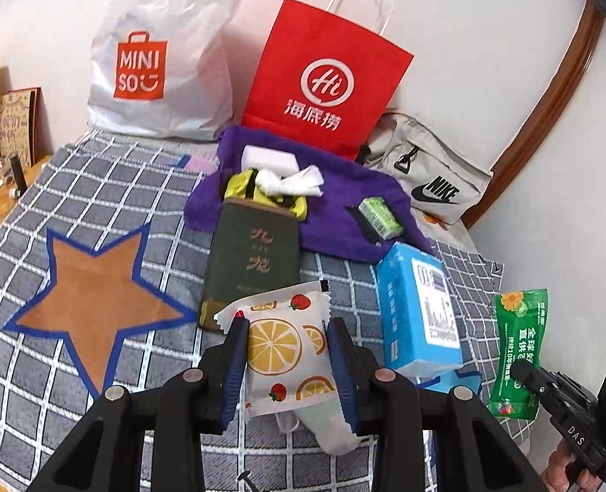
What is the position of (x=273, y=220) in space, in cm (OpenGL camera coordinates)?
(-2.8, 2.4, -25.4)

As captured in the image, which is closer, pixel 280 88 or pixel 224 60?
pixel 224 60

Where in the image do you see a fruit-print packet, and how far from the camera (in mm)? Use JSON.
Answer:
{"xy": [281, 347], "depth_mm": 113}

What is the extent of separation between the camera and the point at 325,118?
42.1 centimetres

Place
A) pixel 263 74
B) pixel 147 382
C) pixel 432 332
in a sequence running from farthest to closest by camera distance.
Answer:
pixel 263 74
pixel 432 332
pixel 147 382

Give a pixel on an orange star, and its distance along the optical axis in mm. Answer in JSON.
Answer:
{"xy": [95, 292], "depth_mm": 187}

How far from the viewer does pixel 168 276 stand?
0.758 ft

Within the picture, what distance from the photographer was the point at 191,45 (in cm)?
24.0

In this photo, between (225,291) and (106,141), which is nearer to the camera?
(225,291)

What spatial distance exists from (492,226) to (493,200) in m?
0.085

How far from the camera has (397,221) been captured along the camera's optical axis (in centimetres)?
42.9

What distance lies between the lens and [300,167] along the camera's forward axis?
446 mm

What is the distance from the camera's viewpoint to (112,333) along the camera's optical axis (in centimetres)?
17.6

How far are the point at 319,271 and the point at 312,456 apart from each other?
0.675ft

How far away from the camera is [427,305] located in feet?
0.903

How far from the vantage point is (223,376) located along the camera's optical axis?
0.077m

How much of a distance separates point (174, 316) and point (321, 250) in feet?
0.608

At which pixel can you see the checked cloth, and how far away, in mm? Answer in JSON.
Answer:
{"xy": [75, 390], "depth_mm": 129}

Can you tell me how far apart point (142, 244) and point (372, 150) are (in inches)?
17.20

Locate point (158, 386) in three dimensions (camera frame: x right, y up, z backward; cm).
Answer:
(-11.4, -11.1, -16.8)
